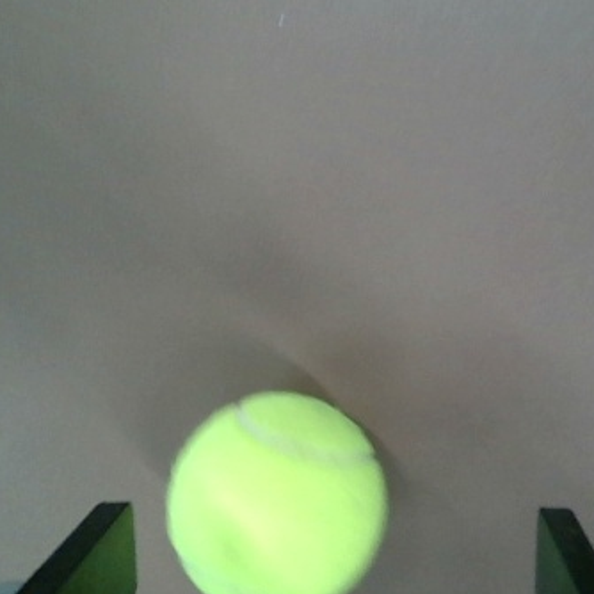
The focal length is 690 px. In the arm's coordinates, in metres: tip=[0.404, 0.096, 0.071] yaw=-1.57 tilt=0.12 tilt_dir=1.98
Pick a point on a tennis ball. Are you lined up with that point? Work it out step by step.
Tennis ball: pixel (278, 488)
Going straight down, the gripper lands at: (367, 440)
Error right in the picture ≈ -0.022 m
Error up in the picture ≈ -0.004 m
Picture right, in the arm's axes = (cos(yaw), sin(yaw)) = (cos(-1.57), sin(-1.57)) = (0.001, -1.000)
Picture up, in the arm's axes = (-sin(yaw), cos(yaw)) = (1.000, 0.001)
Move = error right × picture right + error up × picture up = -0.022 × (0.001, -1.000) + (-0.004) × (1.000, 0.001) = (-0.004, 0.022) m
Target = tip + move = (0.404, 0.096) + (-0.004, 0.022) = (0.400, 0.118) m
Distance to move = √((-0.004)² + 0.022²) = 0.022 m
Lined up (within 0.02 m)? 0.022 ≥ 0.02, so no
